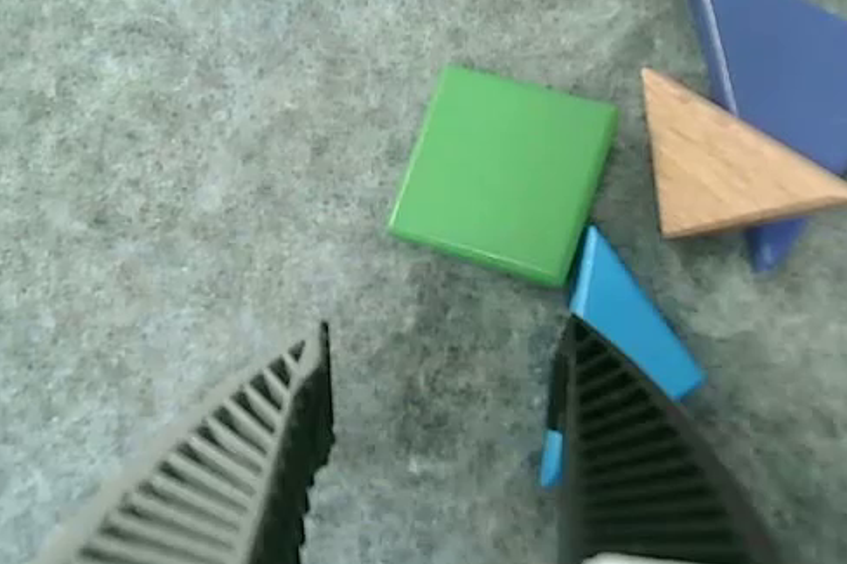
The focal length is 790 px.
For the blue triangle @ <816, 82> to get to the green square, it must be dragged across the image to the left.
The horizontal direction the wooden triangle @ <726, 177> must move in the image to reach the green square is left.
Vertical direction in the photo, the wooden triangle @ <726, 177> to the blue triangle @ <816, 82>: up.
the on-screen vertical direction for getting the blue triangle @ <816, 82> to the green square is down
